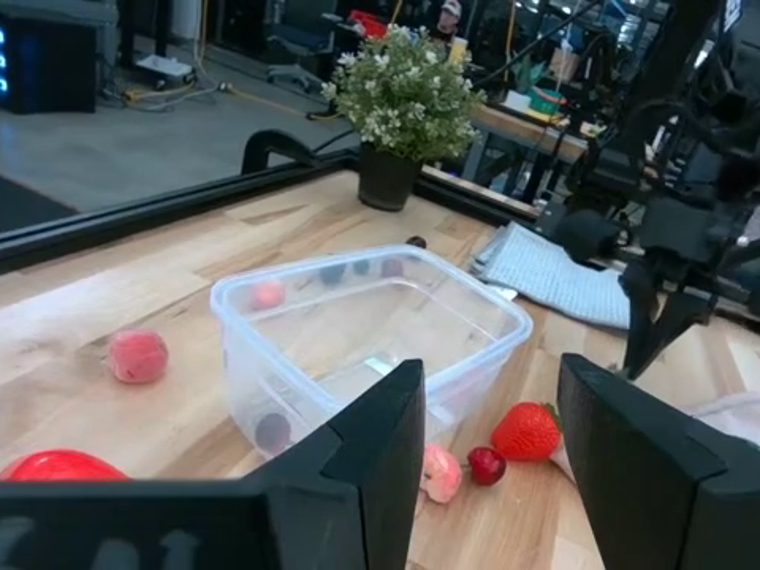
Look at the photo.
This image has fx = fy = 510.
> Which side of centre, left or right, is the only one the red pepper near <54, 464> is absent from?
right
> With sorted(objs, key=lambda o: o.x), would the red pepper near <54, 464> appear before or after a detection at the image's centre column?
before
